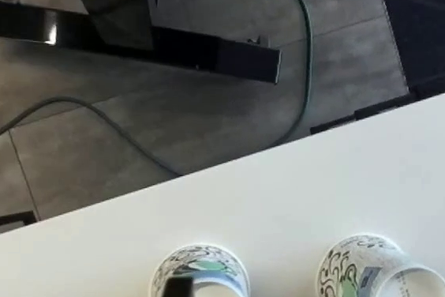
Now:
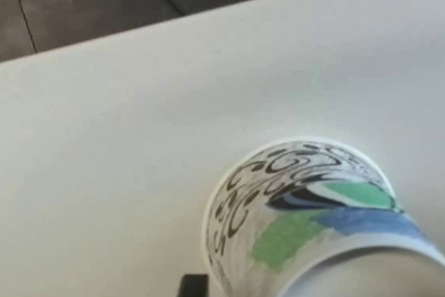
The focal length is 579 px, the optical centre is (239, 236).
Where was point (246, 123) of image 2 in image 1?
[168, 239]
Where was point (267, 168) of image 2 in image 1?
[176, 259]
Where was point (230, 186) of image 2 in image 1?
[160, 269]
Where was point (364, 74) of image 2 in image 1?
[223, 212]
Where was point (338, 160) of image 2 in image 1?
[208, 252]
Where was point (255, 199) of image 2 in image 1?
[168, 272]
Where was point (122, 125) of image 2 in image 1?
[108, 245]
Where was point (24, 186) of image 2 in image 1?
[59, 278]
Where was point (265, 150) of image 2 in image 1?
[176, 251]
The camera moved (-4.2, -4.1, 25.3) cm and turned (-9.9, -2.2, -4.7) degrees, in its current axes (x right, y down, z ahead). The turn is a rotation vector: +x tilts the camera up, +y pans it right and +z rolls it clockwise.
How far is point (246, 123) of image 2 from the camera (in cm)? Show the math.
Same point in image 1: (168, 239)
Lens distortion: small
Without the rotation = (168, 239) rotated by (9.9, 2.2, 4.7) degrees = (194, 133)
Parallax in x = 194 - 246 = -52 px
Pixels from centre = 194 - 239 = -45 px
Depth = (focal length · move right - pixels from centre · move ahead) / parallax = (579 · (-4.2) - (-45) · 25.3) / (-52) = (-2431.8 - (-1138.5)) / (-52) = -1293.3 / (-52) = 24.9 cm
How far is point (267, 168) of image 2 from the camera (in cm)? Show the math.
Same point in image 1: (176, 259)
Lens distortion: small
Without the rotation = (176, 259) rotated by (9.9, 2.2, 4.7) degrees = (200, 154)
Parallax in x = 200 - 267 = -67 px
Pixels from centre = 200 - 239 = -39 px
Depth = (focal length · move right - pixels from centre · move ahead) / parallax = (579 · (-4.2) - (-39) · 25.3) / (-67) = (-2431.8 - (-986.7)) / (-67) = -1445.1 / (-67) = 21.6 cm
